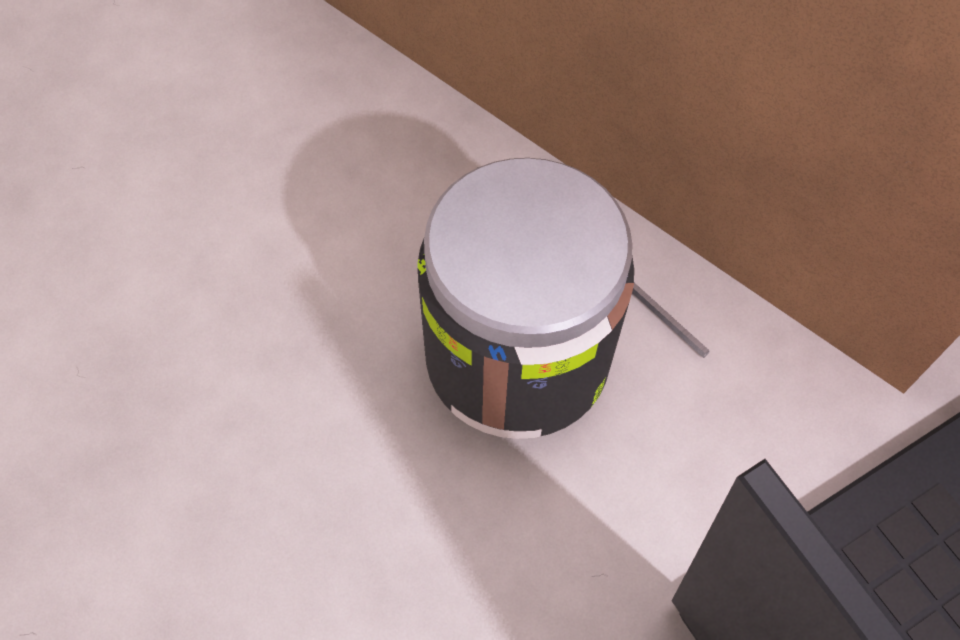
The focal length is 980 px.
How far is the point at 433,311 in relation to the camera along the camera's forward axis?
371mm

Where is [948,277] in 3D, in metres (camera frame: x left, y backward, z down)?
(-0.179, -0.377, -0.016)

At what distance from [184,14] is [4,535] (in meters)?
0.30

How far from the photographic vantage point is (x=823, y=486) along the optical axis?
42.5cm

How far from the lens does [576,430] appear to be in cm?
43.7

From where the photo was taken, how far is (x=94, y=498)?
421mm

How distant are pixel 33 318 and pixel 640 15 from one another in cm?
30.6

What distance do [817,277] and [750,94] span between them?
0.10 metres

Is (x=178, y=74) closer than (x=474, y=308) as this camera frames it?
No

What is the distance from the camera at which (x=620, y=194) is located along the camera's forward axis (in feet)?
1.61

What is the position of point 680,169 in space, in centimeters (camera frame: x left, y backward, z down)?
(-9.0, -44.3, -6.8)

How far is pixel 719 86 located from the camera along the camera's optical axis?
15.34 inches

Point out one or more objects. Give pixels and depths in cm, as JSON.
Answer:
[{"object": "jar", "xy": [523, 295], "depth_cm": 35.3}]

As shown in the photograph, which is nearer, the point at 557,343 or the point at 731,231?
the point at 557,343

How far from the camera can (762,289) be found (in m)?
0.46

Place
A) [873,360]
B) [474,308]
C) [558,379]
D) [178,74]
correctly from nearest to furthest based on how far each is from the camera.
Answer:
[474,308]
[558,379]
[873,360]
[178,74]

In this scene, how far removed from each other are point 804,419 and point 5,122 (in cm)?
42.7

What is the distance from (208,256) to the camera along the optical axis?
1.568 ft
